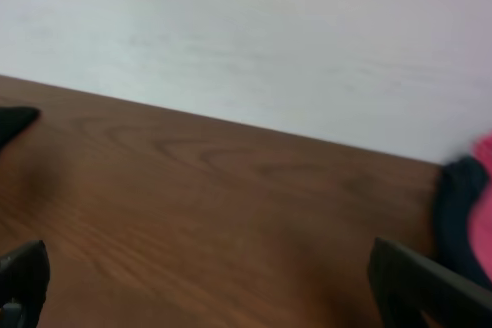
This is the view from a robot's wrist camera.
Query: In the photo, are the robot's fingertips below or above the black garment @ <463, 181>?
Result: below
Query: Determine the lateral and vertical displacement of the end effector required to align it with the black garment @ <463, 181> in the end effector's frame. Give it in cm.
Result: right 29.3 cm, down 11.8 cm
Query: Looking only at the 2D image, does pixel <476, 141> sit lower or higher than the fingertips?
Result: higher
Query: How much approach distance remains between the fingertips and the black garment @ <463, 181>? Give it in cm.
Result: about 24.8 cm
